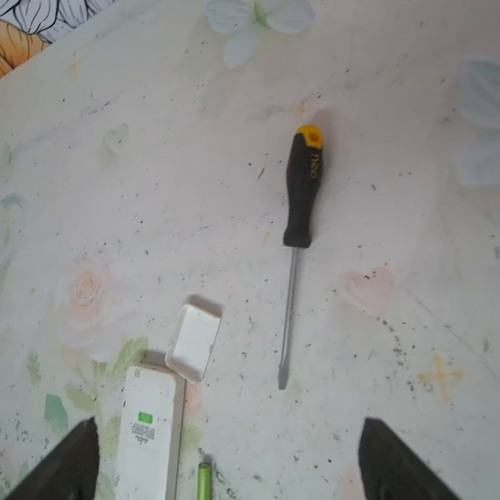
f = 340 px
The screwdriver at pixel (304, 171) left of the gripper? (yes/no) -> no
Which way is the lime-green battery at pixel (203, 489), left or right of the gripper jaws? Tell me briefly. -> Easy: left.
Depth of the screwdriver at pixel (304, 171) from the viewer? No need to be exact. Tell me briefly. -> About 25 cm.
Moving forward 7.3 cm along where it's aimed, does the hand stay short of the lime-green battery at pixel (203, 489)? (yes/no) -> yes
What up/down adjustment of the end effector, in its own frame, centers it on the lime-green battery at pixel (203, 489)? No need to be exact. Tell me briefly. -> Move 19 cm down.
